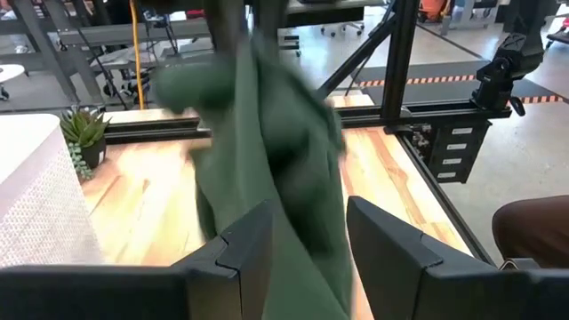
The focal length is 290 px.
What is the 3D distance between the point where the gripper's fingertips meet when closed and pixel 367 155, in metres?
0.50

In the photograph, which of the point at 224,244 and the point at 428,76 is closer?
the point at 224,244

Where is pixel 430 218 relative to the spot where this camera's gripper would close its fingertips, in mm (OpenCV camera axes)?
(210, 66, 329)

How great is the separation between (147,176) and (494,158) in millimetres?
1938

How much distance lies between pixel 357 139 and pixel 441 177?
0.954 feet

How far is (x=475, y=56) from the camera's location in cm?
302.7

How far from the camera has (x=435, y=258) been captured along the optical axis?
6.2 cm

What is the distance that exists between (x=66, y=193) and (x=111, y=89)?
2.89 m

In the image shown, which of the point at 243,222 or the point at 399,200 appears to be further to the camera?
the point at 399,200

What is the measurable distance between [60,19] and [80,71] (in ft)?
1.47

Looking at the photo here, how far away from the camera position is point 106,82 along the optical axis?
8.850 feet

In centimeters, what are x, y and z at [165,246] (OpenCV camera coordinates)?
(-17.9, 12.4, 42.4)

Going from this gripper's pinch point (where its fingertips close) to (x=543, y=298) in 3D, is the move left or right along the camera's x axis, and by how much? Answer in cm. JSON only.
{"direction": "right", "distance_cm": 2.1}

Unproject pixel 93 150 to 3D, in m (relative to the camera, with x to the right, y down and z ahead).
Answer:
(-0.387, -0.024, 0.573)

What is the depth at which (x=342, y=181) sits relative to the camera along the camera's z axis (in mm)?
521

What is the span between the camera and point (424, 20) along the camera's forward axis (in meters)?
4.08

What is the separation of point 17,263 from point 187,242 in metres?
0.21

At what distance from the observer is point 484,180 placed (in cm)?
157.8

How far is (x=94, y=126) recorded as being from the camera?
1.850 feet

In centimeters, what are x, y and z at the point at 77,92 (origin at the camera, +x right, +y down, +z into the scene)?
(-185.4, -62.1, 253.0)

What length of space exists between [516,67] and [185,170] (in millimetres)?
716

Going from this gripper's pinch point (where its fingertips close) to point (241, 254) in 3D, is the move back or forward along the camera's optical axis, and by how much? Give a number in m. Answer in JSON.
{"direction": "back", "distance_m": 0.046}

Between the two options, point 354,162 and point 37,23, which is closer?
point 354,162

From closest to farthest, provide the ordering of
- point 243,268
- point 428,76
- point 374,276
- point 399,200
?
point 243,268 → point 374,276 → point 399,200 → point 428,76

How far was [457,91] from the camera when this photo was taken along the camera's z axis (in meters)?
2.36

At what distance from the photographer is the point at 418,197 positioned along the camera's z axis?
47.7cm

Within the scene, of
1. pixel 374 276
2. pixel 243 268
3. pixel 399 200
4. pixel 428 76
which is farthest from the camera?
pixel 428 76
